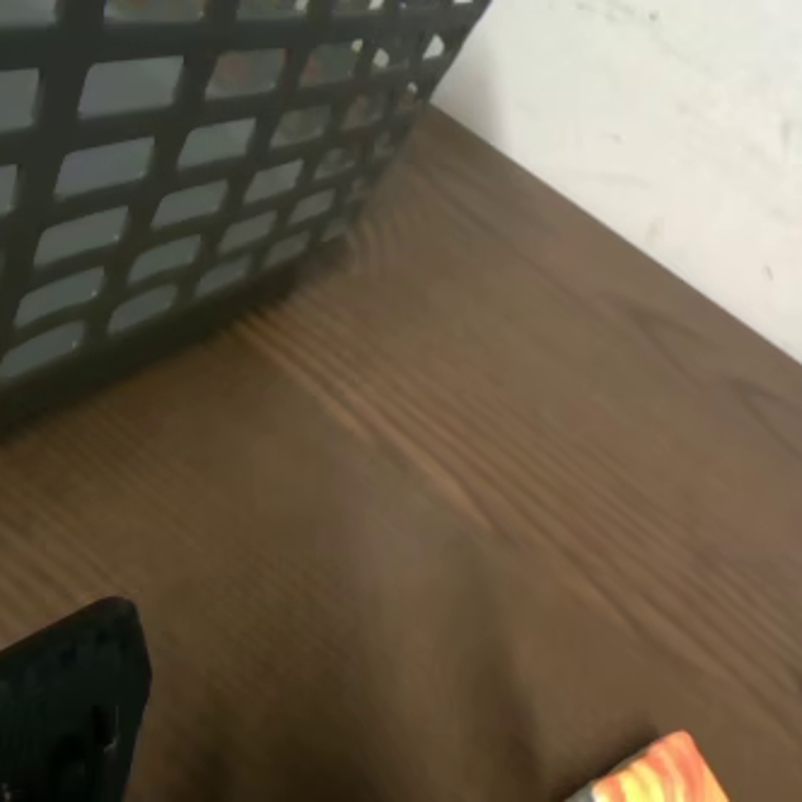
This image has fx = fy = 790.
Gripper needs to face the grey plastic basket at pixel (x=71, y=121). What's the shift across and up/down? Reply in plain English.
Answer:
92 mm to the left and 47 mm up in the tool frame.
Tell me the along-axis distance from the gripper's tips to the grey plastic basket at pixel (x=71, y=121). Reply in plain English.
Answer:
Close to 97 mm.
